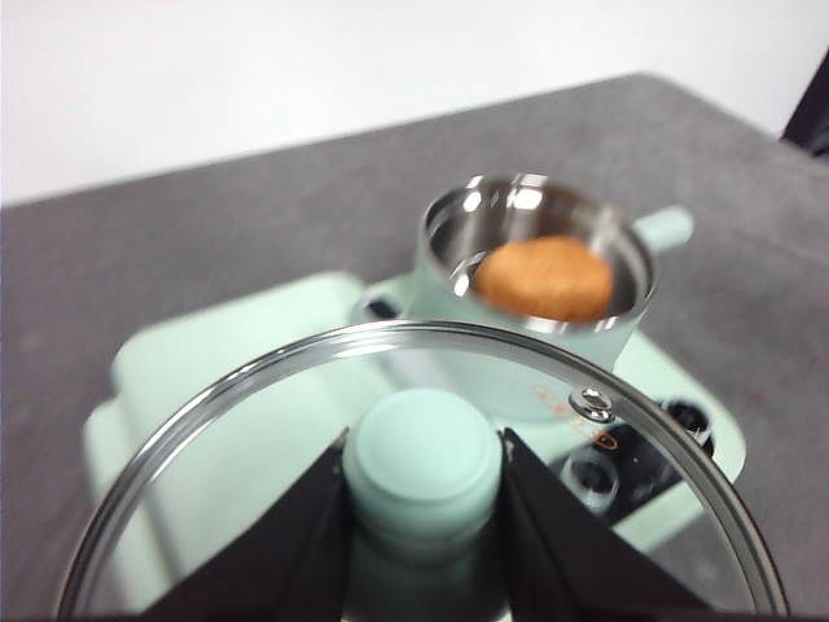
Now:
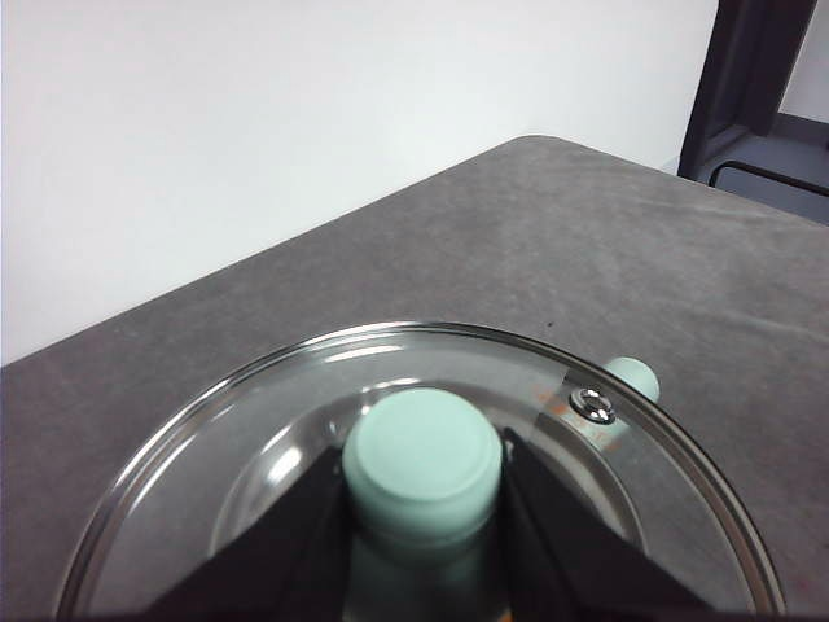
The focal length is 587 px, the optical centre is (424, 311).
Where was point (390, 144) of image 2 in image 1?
[527, 53]
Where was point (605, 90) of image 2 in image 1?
[726, 45]
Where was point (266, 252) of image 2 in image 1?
[413, 121]
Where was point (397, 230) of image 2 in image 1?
[517, 125]
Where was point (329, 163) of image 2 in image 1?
[476, 59]
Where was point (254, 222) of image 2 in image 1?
[410, 94]
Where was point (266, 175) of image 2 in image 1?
[428, 58]
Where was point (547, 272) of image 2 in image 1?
[632, 179]
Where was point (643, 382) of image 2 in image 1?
[680, 226]
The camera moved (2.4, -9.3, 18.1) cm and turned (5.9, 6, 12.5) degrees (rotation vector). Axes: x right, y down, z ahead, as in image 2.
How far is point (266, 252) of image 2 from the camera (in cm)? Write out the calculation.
In image 1: (413, 121)
Lens distortion: small
Corrected for the turn = (413, 121) rotated by (-5.9, -6, -12.5) degrees = (319, 197)
Shift in y = 197 - 252 = -55 px
Pixels from centre = 197 - 311 = -114 px
Depth = (focal length × move down - pixels from centre × move ahead) / shift = (587 × (-9.3) - (-114) × 18.1) / (-55) = (-5459.1 - (-2063.4)) / (-55) = -3395.7 / (-55) = 61.7 cm
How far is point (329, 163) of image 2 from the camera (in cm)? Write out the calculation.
In image 1: (476, 59)
Lens distortion: small
Corrected for the turn = (476, 59) rotated by (-5.9, -6, -12.5) degrees = (367, 129)
Shift in x = 367 - 329 = 38 px
Pixels from centre = 367 - 424 = -57 px
Depth = (focal length × move right - pixels from centre × move ahead) / shift = (587 × 2.4 - (-57) × 18.1) / 38 = (1408.8 - (-1031.7)) / 38 = 2440.5 / 38 = 64.2 cm
